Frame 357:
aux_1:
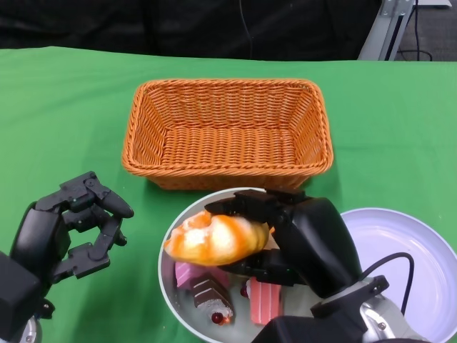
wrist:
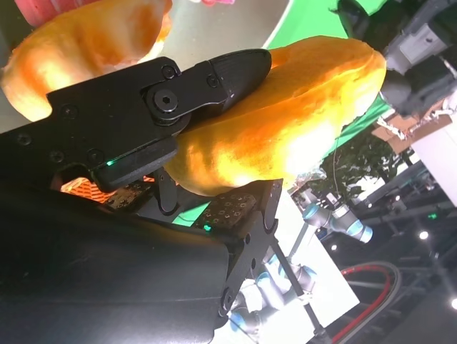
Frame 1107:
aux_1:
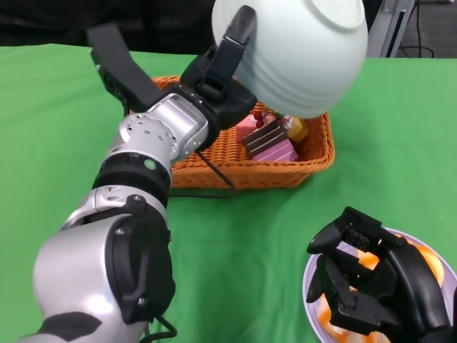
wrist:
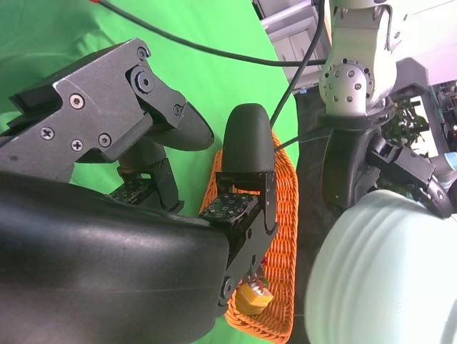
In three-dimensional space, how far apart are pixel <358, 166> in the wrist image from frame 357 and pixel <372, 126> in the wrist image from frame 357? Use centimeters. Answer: About 240 centimetres.
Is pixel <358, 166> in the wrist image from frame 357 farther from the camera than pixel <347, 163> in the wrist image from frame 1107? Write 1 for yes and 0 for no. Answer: 1
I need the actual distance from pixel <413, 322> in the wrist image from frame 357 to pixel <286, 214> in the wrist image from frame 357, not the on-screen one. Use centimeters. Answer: About 298 centimetres.
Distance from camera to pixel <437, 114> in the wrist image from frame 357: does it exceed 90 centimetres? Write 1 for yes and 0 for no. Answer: 1
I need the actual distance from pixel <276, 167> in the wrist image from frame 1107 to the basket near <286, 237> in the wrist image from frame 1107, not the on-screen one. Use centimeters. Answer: About 12 centimetres.
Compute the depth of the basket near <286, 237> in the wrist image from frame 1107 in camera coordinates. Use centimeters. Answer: About 47 centimetres.
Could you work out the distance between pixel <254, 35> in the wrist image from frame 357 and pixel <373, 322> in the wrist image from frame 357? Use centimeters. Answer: About 490 centimetres.
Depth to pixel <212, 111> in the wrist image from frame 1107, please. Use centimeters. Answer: About 46 centimetres.
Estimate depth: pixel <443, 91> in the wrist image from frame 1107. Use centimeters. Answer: About 495 centimetres.
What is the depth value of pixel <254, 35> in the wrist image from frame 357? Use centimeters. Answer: About 22 centimetres.
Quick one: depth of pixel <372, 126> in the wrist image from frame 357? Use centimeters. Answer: About 212 centimetres.
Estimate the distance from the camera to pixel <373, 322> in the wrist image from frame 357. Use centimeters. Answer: About 402 centimetres.
